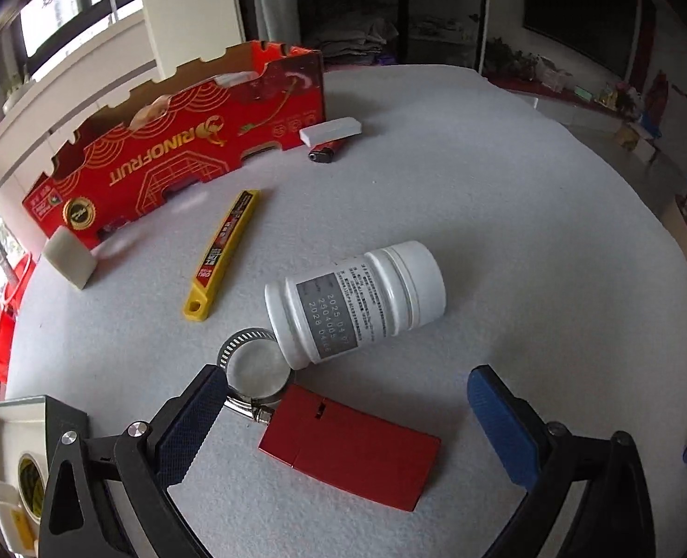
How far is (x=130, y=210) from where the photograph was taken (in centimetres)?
19.5

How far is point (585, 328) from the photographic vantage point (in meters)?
0.12

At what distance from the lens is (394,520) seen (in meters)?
0.08

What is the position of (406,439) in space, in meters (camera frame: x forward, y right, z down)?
(0.096, 0.025, 0.062)

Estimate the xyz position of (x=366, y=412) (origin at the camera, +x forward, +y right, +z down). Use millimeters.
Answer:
(113, 10, 57)

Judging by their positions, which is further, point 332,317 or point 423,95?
point 423,95

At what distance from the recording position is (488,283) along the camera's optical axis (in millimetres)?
147

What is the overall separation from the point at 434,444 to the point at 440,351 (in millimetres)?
46

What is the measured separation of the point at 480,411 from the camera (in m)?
0.09

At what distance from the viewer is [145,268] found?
170 mm

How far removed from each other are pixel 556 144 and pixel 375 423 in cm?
37.2

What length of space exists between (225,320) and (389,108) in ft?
0.94

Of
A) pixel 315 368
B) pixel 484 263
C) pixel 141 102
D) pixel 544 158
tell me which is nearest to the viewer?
pixel 315 368

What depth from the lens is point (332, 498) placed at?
0.09m

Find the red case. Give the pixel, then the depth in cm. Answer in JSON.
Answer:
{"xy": [354, 448], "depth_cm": 9.6}

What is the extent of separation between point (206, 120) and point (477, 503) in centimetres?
29.1

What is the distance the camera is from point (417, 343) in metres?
0.13

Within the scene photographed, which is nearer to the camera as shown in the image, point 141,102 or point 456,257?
point 456,257
